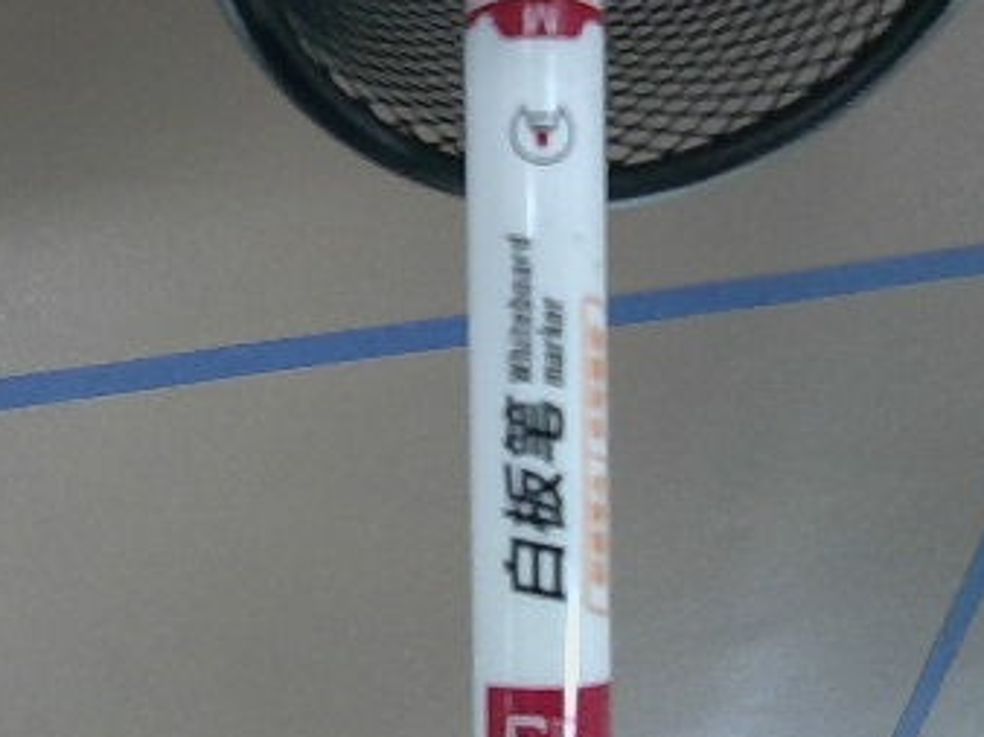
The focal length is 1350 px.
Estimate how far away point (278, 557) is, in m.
0.39
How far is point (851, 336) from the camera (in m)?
0.36
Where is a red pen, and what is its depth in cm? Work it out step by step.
Location: (540, 496)
Edges: (470, 525), (610, 523)
Apparent span = √((610 - 470)² + (525 - 523)²) = 140 px
Actual span ≈ 1.4 cm
Depth = focal length · actual span / apparent span = 1350 · 1.4 / 140 = 13.5 cm
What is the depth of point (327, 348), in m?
0.33
